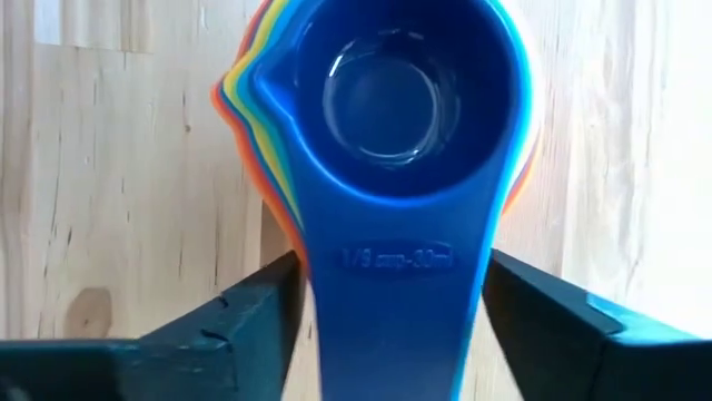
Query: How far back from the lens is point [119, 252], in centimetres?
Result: Approximately 14.1 cm.
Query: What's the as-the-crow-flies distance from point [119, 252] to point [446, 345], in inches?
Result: My estimate is 5.2 in.
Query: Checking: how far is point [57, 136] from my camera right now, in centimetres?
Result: Close to 13.8 cm.
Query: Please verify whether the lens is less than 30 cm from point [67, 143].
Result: yep
